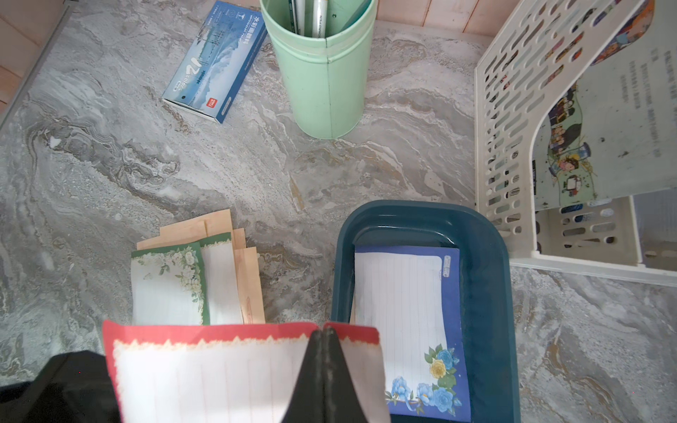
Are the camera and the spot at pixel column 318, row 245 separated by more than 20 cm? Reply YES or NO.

YES

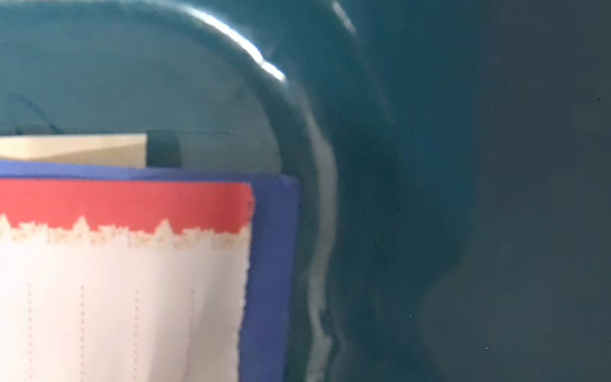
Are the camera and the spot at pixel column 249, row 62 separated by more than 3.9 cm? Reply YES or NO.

YES

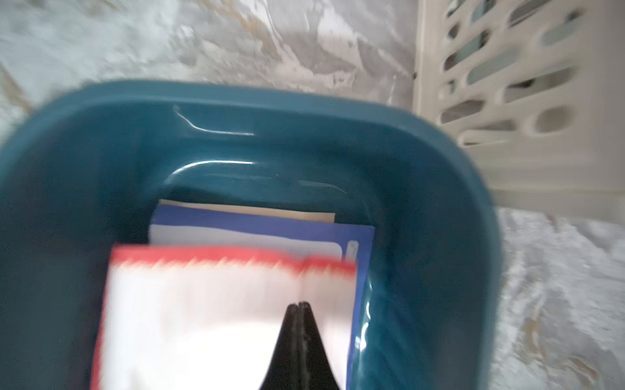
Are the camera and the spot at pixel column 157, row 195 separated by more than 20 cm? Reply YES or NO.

NO

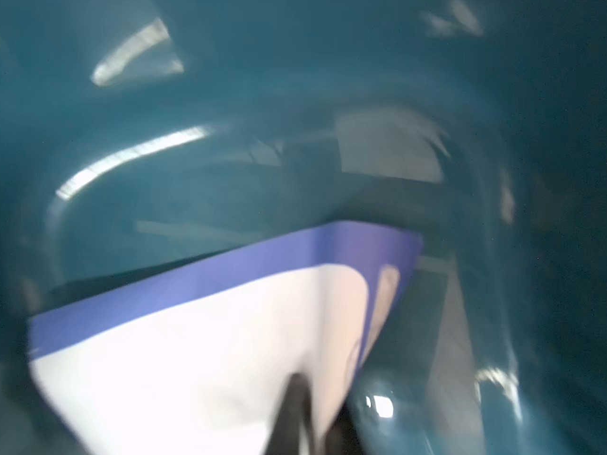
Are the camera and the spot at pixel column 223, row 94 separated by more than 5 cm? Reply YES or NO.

YES

